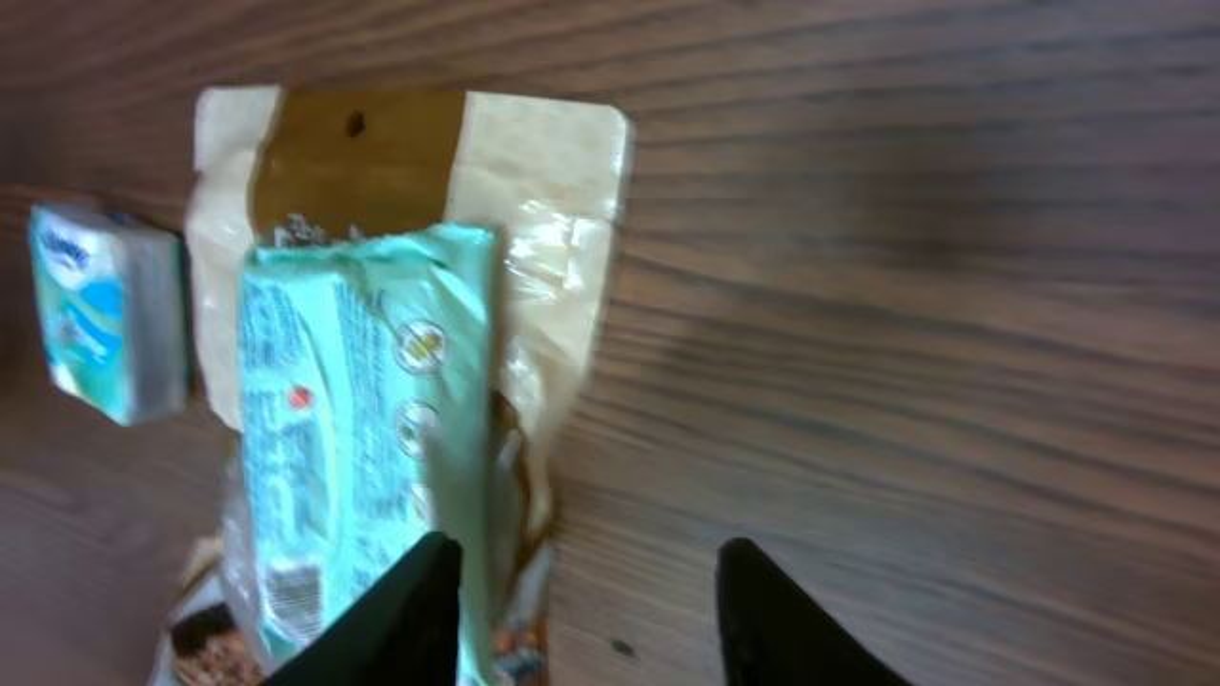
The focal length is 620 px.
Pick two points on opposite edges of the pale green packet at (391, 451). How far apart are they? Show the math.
Real span ≈ 6.8 cm
Edges: (245, 450), (487, 453)
Span in pixels = √((487 − 245)² + (453 − 450)²) = 242 px
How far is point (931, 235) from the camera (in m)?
0.132
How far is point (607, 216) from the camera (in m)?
0.161
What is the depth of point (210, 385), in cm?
23.7
